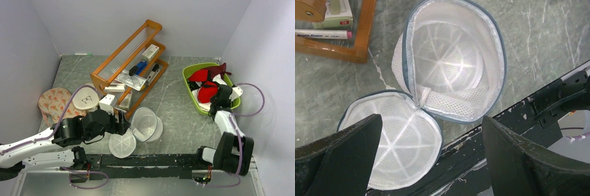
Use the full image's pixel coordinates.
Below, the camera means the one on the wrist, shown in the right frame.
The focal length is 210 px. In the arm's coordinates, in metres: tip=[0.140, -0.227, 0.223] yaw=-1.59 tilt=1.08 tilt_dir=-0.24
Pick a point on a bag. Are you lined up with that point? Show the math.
Bag: pixel (402, 158)
Where the gripper would land if lowered vertically: (394, 122)
Offset right in the image ≈ 0.018 m
Offset up in the image ≈ -0.055 m
Image right, in the arm's axes = (cos(yaw), sin(yaw)) = (cos(-1.59), sin(-1.59)) = (-0.019, -1.000)
Image up, in the arm's axes = (-sin(yaw), cos(yaw)) = (1.000, -0.019)
Move = offset right × image right + offset up × image up = 0.018 × (-0.019, -1.000) + (-0.055) × (1.000, -0.019) = (-0.055, -0.017) m
Goal = tip + move = (0.140, -0.227) + (-0.055, -0.017) = (0.085, -0.244) m
Distance to move = √((-0.055)² + (-0.017)²) = 0.058 m
Lined up (within 0.02 m)? 0.058 ≥ 0.02, so no
